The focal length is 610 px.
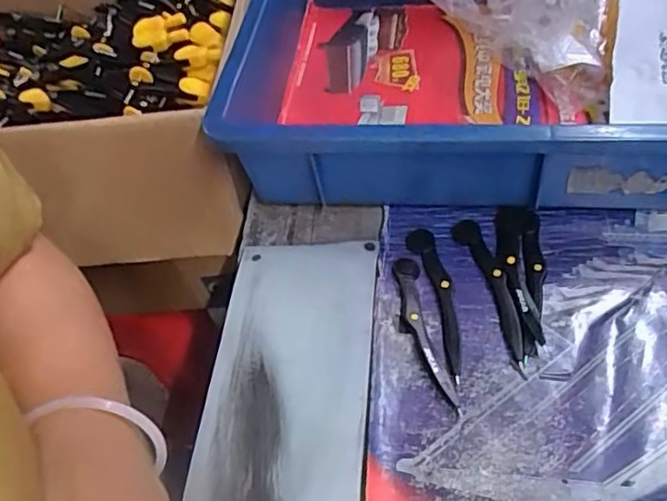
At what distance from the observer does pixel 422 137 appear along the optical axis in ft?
1.22

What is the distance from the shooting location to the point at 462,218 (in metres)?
0.42

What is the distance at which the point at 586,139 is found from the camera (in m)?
0.35

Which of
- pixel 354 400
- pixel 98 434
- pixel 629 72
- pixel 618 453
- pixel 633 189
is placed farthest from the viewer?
pixel 629 72

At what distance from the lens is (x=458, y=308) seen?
1.247 ft

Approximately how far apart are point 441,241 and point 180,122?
0.19 metres

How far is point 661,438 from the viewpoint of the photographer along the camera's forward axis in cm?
30.6

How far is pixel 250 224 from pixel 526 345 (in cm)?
21.7

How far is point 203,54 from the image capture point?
1.705 feet

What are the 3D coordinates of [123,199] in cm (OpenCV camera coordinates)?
(-14.8, -3.4, 46.7)

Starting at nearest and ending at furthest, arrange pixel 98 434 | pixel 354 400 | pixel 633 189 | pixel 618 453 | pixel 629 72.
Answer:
pixel 98 434
pixel 618 453
pixel 354 400
pixel 633 189
pixel 629 72

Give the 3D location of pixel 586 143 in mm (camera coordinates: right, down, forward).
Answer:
(152, -63, 354)

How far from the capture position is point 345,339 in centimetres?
37.6

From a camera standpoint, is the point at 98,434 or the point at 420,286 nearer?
the point at 98,434

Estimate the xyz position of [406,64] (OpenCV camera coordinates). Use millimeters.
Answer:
(66, -156, 535)

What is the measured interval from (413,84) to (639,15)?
0.18 meters

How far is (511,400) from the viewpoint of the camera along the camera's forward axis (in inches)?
13.22

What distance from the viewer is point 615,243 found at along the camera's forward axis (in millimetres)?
394

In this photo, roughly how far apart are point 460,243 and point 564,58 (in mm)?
176

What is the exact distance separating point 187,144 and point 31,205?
0.12m

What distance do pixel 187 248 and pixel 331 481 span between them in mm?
240

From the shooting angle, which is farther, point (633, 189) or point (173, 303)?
point (173, 303)

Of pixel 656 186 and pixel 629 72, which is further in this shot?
pixel 629 72
